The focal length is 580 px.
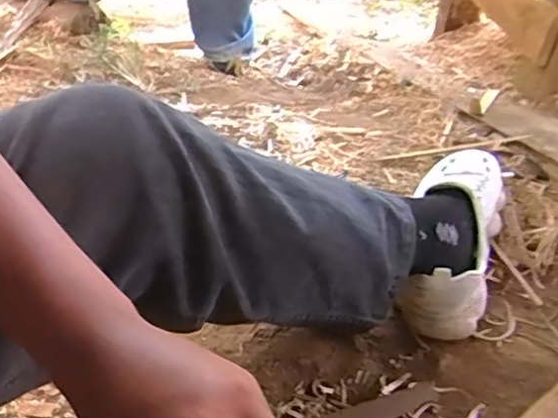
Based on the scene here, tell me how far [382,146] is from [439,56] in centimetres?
80.0

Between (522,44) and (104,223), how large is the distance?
124.1cm

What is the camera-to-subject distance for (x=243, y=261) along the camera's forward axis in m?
0.497

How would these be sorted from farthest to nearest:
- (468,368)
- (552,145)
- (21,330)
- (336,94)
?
(336,94)
(552,145)
(468,368)
(21,330)

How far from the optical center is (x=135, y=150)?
0.421 meters

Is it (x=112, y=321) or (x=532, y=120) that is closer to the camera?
(x=112, y=321)

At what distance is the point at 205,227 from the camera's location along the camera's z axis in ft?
1.500

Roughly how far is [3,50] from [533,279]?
3.903 feet

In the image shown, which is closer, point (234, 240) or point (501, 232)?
point (234, 240)

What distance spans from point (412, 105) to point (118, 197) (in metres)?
1.076

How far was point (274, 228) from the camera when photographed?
1.667ft

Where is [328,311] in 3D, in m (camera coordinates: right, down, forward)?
(0.047, 0.101, 0.584)

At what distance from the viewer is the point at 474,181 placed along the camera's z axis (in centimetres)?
82.3

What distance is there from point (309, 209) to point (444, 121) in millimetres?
676

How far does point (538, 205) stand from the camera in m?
0.896

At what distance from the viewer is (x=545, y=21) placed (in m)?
1.257

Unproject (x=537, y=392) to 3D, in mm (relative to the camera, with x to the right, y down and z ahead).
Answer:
(277, 199, 665)

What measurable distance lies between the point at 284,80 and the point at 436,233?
46.92 inches

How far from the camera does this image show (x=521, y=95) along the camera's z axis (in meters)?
1.297

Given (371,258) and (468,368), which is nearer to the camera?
(371,258)

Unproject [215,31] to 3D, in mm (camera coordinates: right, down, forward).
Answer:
(-187, -518, 1663)

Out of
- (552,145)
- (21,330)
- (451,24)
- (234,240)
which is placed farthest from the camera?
(451,24)

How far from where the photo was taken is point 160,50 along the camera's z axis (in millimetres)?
1789
